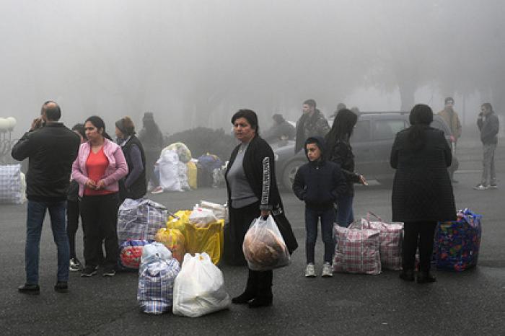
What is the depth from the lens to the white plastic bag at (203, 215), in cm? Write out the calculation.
Edges: (191, 211), (216, 221)
True size across the view ≈ 29.3 cm
Apparent size = √((216 − 191)² + (221 − 211)²) = 27 px
Focal length ≈ 760 px
Distance = focal length × true size / apparent size = 760 × 29.3 / 27 = 824.7 cm
